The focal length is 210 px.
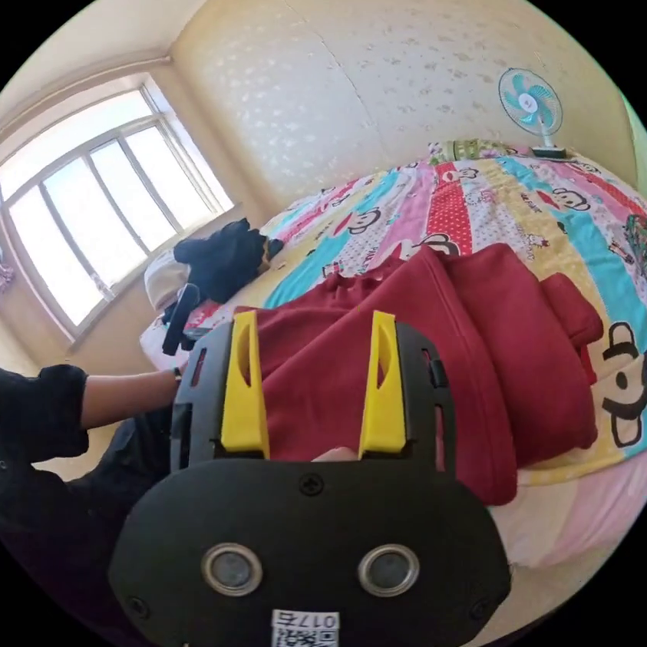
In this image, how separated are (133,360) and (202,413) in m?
1.98

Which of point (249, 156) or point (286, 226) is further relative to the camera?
point (249, 156)

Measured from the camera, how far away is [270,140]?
1488 millimetres

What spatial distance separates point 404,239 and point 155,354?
0.96 metres

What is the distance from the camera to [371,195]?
941 mm

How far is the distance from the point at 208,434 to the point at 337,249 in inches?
24.93

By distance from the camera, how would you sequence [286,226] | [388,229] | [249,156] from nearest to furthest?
[388,229], [286,226], [249,156]

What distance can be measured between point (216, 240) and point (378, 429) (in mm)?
817

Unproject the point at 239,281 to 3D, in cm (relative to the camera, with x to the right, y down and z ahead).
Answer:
(-29.0, -14.7, 70.4)

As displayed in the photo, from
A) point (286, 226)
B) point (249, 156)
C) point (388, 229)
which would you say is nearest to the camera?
point (388, 229)

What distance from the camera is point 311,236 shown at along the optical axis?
2.620 ft

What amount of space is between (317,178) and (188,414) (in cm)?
204.3

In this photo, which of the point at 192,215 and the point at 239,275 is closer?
the point at 239,275

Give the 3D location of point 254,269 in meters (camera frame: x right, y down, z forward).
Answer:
(-0.244, -0.190, 0.722)

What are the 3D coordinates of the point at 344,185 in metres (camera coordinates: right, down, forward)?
(0.181, -1.088, 1.497)

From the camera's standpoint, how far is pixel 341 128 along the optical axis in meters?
1.22

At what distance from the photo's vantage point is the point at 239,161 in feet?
5.80

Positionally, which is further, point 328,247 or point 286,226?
point 286,226

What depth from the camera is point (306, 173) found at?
1642 millimetres

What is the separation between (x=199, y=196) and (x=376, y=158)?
173.3 cm

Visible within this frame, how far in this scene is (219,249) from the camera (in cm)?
68.6

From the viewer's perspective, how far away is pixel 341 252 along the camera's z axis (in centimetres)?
60.1

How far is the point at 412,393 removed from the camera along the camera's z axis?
7.4cm
